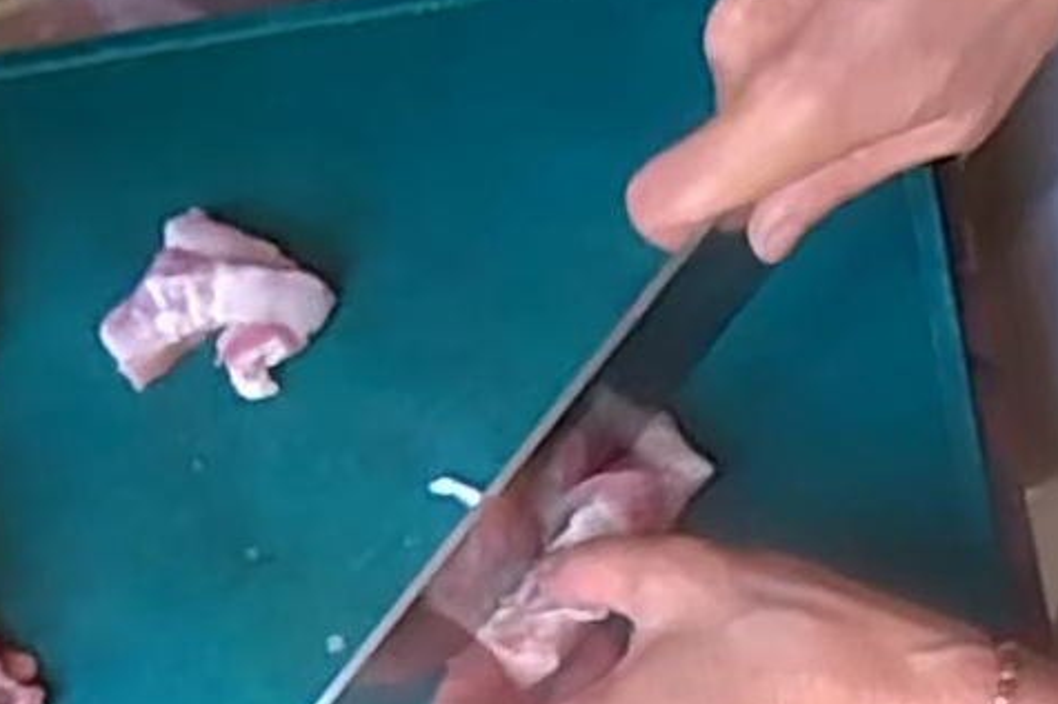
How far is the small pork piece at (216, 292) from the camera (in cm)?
45.3
